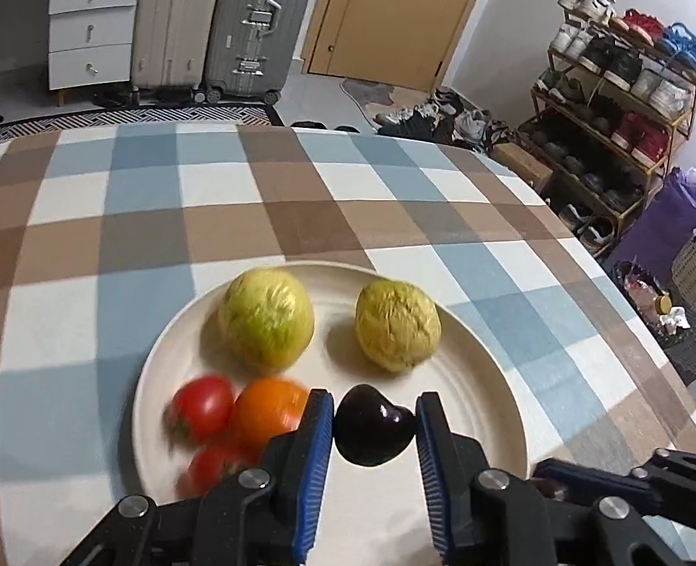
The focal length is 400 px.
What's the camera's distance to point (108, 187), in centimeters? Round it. It's 28 centimeters away.
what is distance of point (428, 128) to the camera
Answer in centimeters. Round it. Its depth is about 156 centimeters.
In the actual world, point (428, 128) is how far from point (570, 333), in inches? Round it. Around 56 inches, point to point.
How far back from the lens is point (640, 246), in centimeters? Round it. Somewhere near 113 centimeters.
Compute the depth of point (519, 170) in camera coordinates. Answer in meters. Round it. Roughly 1.41 meters.
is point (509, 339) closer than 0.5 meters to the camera yes
